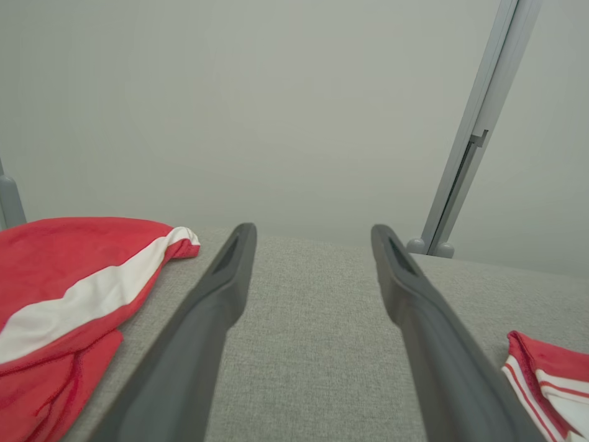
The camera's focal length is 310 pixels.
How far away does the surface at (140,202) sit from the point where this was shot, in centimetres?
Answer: 72.4 cm
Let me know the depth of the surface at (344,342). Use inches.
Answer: 9.5 in
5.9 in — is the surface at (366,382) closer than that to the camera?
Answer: no
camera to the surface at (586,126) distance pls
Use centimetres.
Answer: 53.1 cm
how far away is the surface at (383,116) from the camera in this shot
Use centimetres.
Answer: 57.8 cm
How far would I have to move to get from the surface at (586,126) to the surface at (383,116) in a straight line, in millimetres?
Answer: 407 mm
